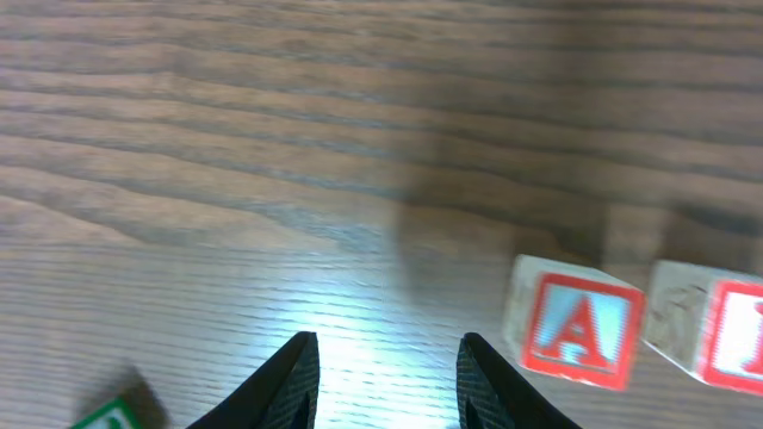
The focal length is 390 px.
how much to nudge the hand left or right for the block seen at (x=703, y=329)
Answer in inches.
Right by 3.5 inches

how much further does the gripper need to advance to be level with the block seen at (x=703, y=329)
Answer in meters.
0.011 meters

